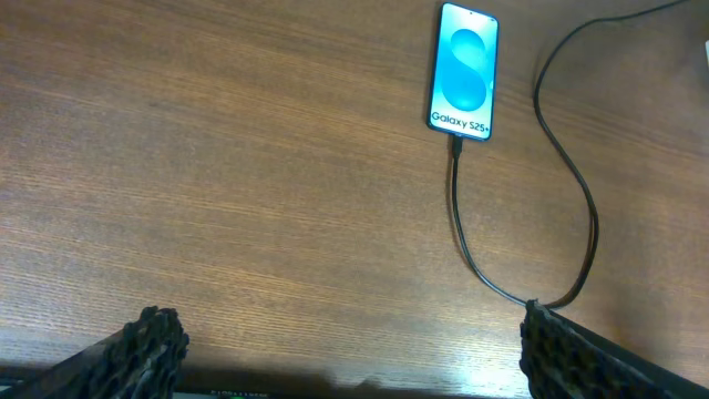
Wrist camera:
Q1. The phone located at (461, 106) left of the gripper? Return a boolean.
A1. false

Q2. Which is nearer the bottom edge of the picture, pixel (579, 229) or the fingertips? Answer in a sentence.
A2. The fingertips are closer to the bottom edge than pixel (579, 229).

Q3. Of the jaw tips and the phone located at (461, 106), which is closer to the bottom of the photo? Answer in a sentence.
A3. The jaw tips are closer to the bottom edge than the phone located at (461, 106).

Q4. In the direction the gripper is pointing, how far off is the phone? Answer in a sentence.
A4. To be level with the phone, the gripper must still advance 0.329 m.

